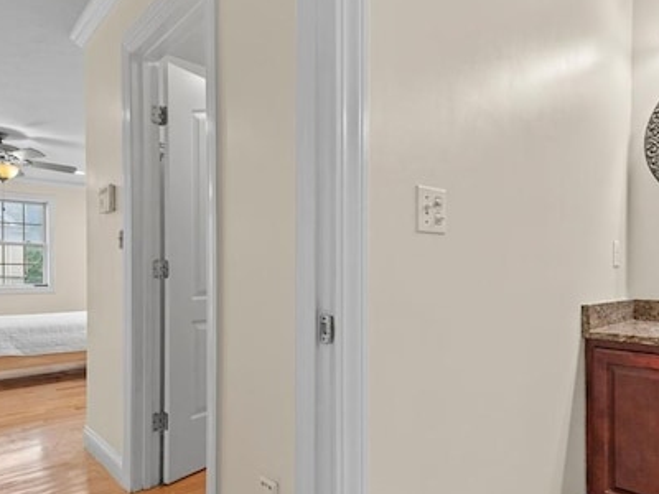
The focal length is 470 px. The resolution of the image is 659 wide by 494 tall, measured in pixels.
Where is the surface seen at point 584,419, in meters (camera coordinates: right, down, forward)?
(1.02, 0.69, 1.80)

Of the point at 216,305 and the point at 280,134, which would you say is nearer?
the point at 280,134

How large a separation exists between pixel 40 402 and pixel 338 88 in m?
3.98

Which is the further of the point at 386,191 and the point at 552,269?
the point at 552,269

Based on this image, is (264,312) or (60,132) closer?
(264,312)

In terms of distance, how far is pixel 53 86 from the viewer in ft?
12.0

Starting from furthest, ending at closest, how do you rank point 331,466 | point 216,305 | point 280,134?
point 216,305, point 280,134, point 331,466

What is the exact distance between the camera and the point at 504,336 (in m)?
1.41

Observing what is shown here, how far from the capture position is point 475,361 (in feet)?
4.26

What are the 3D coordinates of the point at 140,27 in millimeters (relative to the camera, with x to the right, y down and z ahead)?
(-819, -954, 2139)

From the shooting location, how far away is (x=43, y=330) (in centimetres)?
439

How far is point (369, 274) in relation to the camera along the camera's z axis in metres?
1.05

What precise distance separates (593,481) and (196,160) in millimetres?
2315

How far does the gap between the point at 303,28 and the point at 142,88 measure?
1450 mm

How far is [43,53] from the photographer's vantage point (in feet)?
10.3

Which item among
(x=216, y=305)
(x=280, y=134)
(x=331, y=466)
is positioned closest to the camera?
(x=331, y=466)

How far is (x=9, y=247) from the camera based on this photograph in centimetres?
699

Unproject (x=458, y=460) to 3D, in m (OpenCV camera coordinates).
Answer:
(0.36, 0.59, 1.24)

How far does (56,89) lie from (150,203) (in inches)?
85.3

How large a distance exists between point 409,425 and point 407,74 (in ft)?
2.81

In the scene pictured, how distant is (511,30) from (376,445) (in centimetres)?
130

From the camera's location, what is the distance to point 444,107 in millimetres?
1242

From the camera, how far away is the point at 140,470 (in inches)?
86.4
